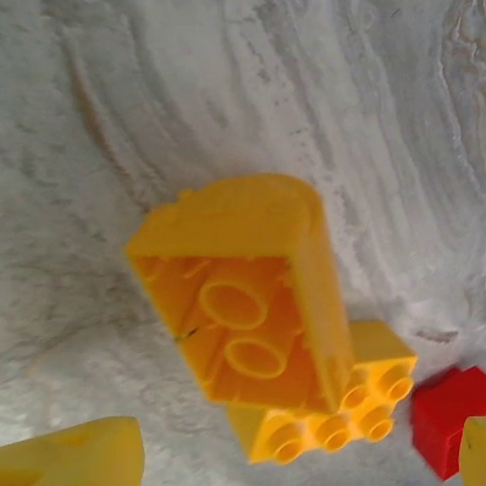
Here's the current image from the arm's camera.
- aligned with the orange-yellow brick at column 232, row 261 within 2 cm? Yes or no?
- No.
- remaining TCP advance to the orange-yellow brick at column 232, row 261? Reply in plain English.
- The fingertips would draw even with the orange-yellow brick at column 232, row 261 after a forward move of 0.7 cm.
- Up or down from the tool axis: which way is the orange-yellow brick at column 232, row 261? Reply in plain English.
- In the gripper's frame, pointing straight at the orange-yellow brick at column 232, row 261 requires the gripper to move up.
